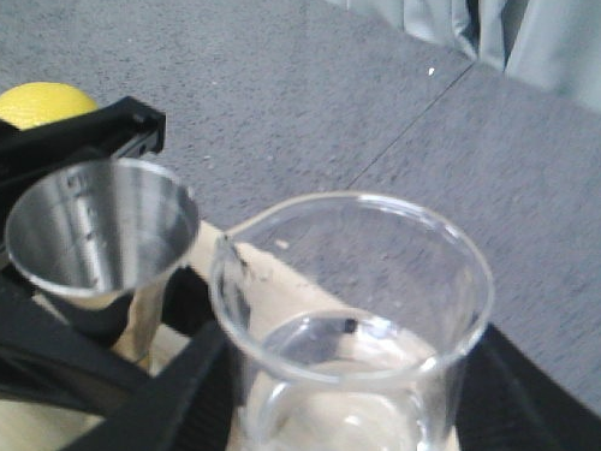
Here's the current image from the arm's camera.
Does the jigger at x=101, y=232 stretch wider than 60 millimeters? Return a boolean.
false

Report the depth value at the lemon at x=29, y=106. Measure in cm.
29.4 centimeters

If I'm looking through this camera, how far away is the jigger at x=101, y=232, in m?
0.159 meters

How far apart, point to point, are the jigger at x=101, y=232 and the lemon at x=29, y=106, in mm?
173 millimeters

